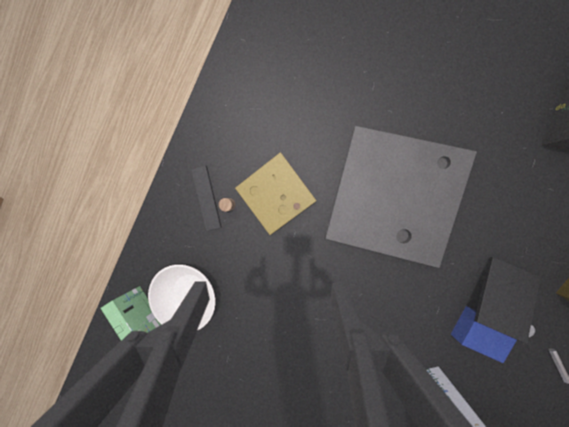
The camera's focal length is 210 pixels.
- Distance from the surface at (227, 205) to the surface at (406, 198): 32.4 cm
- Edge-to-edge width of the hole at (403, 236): 2.6 cm
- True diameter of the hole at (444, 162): 2.2 cm
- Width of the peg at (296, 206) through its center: 1.3 cm
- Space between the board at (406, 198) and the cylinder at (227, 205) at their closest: 18.6 cm
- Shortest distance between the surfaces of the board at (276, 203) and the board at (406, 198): 3.3 cm
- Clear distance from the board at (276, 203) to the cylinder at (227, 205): 2.1 cm
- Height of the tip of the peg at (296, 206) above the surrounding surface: 0.7 cm
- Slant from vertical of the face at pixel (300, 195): 90 degrees
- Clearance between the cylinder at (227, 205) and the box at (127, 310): 25.6 cm
